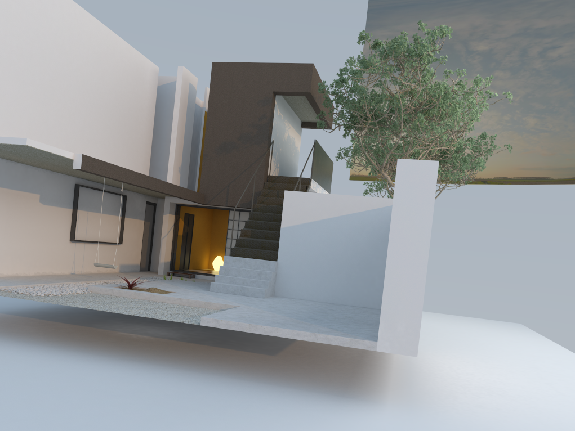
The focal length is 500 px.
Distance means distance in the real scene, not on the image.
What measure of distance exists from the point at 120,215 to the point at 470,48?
701 inches

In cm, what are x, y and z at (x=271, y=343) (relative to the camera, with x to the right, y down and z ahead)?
(-30, 237, 903)

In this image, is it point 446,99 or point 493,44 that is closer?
point 446,99

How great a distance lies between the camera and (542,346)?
12.2 m

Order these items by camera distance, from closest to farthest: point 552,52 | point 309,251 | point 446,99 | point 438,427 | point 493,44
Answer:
1. point 438,427
2. point 309,251
3. point 446,99
4. point 552,52
5. point 493,44

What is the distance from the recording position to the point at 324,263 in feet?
33.6

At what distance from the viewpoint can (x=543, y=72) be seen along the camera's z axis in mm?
21242

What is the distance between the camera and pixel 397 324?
5.92 meters

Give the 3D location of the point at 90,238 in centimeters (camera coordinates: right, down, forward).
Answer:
(-468, 56, 1184)

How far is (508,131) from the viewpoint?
21.8 metres

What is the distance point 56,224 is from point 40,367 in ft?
17.5

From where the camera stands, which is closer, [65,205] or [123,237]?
[65,205]

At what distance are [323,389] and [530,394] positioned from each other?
10.8ft

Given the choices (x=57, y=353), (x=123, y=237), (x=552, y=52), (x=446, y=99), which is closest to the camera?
(x=57, y=353)

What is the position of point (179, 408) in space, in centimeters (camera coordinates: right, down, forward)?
(-112, 201, 503)

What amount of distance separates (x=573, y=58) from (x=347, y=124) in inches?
539

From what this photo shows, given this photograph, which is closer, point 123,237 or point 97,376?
point 97,376

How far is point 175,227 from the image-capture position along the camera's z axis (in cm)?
1425

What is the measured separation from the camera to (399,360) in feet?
28.3

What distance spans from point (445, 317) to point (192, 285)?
9902mm

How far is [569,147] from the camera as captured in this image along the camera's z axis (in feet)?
66.2

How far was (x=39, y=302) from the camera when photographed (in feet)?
36.3

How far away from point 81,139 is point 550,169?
17.8 metres
